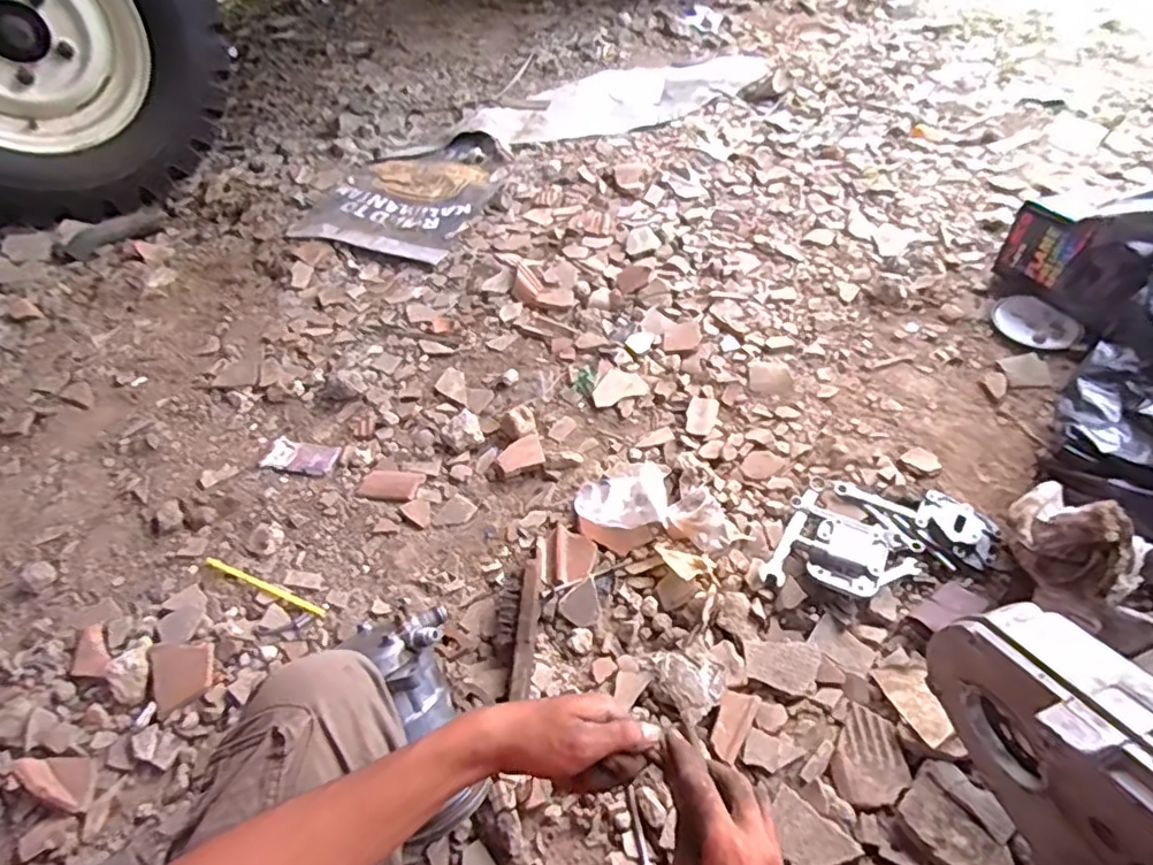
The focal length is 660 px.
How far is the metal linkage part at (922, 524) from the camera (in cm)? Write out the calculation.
Edge pixels: (836, 481), (994, 563)
Physical size ≈ 25.2 cm
Apparent size = sqrt((994 - 836)^2 + (563 - 481)^2) = 178 px
Distance = focal length * physical size / apparent size = 660 * 25.2 / 178 = 93.4 cm
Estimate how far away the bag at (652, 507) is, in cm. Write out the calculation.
Edge pixels: (573, 500), (738, 536)
Physical size ≈ 24.6 cm
Apparent size = sqrt((738 - 573)^2 + (536 - 500)^2) = 169 px
Distance = focal length * physical size / apparent size = 660 * 24.6 / 169 = 96.1 cm
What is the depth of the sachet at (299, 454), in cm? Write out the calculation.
Edge pixels: (267, 452), (335, 464)
Physical size ≈ 11.1 cm
Apparent size = sqrt((335 - 267)^2 + (464 - 452)^2) = 69 px
Distance = focal length * physical size / apparent size = 660 * 11.1 / 69 = 106.2 cm
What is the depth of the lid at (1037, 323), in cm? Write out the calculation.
Edge pixels: (996, 301), (1076, 344)
Physical size ≈ 16.0 cm
Apparent size = sqrt((1076 - 996)^2 + (344 - 301)^2) = 91 px
Distance = focal length * physical size / apparent size = 660 * 16.0 / 91 = 116.0 cm
